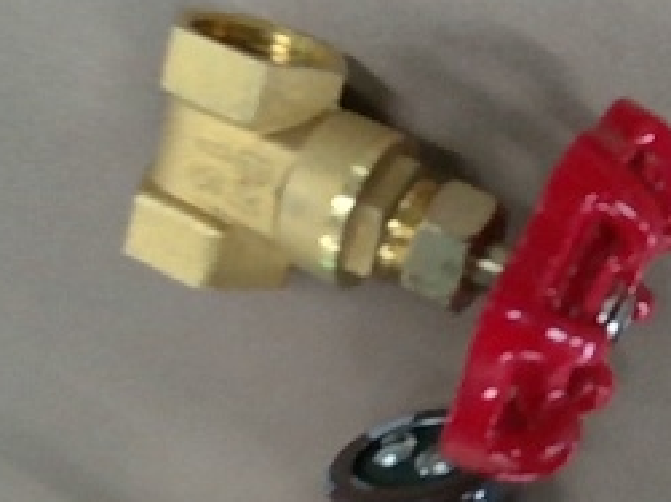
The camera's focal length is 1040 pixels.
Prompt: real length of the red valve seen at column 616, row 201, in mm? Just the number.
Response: 48

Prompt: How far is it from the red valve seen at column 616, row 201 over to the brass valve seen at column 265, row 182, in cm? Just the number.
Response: 5

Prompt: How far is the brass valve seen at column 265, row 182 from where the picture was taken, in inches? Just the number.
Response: 5

